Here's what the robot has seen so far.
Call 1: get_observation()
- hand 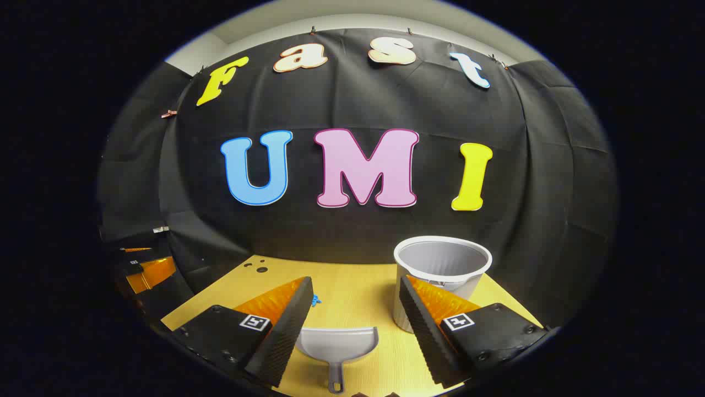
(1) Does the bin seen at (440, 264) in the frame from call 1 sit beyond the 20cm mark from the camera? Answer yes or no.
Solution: Yes
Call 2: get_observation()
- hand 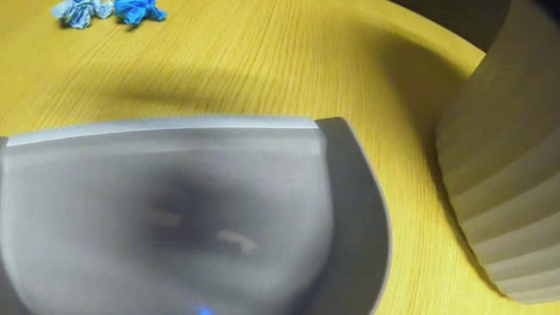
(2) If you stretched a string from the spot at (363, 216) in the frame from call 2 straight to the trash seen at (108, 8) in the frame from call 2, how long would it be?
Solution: They're about 26.8cm apart.
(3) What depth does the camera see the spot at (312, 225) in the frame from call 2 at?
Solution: I'd say 16.3cm.
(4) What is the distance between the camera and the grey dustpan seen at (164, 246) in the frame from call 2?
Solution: Depth: 13.6cm.
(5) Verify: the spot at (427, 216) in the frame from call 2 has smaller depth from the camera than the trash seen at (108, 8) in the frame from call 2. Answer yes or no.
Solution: Yes
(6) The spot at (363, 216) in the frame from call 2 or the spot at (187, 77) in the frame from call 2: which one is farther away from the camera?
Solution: The spot at (187, 77) in the frame from call 2, I'd say.
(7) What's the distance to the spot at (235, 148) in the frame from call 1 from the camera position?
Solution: 57.1cm, roughly.
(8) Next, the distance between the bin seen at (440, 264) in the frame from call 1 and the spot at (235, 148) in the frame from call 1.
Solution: Best guess: 87.5cm.
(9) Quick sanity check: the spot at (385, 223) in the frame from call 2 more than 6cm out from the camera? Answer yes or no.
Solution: Yes
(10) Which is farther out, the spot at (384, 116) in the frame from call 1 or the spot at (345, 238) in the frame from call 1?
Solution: The more distant is the spot at (345, 238) in the frame from call 1.
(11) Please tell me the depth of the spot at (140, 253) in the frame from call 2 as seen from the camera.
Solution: The depth is 13.1cm.
